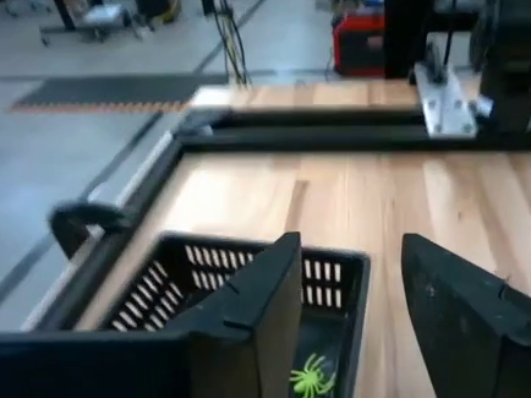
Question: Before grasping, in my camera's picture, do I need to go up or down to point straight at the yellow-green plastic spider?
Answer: Move the hand down.

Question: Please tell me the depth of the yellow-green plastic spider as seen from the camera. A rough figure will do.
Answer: Maybe 10 inches.

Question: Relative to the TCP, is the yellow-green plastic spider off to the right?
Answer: no

